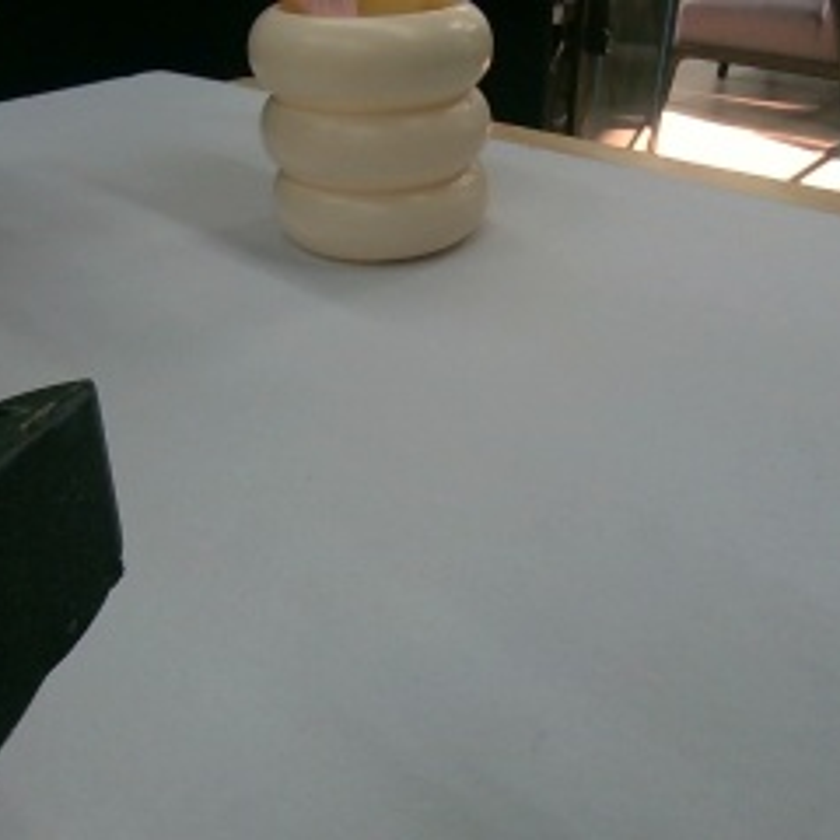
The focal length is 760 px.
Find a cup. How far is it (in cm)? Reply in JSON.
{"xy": [379, 110], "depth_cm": 30.3}
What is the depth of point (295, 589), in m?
0.188
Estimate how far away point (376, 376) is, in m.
0.267
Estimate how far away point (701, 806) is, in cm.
14.2
